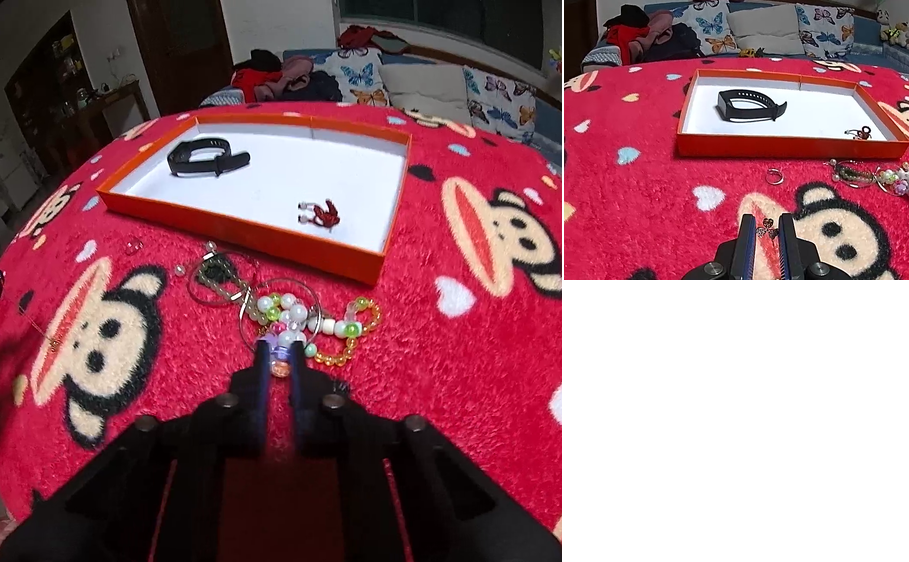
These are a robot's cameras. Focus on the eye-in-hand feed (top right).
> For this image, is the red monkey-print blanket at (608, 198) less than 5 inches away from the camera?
nope
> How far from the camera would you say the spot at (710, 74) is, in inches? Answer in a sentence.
From the lens, the spot at (710, 74) is about 16.2 inches away.
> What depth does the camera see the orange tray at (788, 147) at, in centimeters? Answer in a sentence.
The estimated depth of the orange tray at (788, 147) from the camera is 27.1 centimeters.
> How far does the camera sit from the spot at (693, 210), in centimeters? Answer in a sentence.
The depth of the spot at (693, 210) is 21.6 centimeters.
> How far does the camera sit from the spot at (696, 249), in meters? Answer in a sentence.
In this image, the depth of the spot at (696, 249) is roughly 0.184 meters.
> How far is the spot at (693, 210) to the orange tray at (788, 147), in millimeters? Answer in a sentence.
The actual distance between the spot at (693, 210) and the orange tray at (788, 147) is close to 125 millimeters.
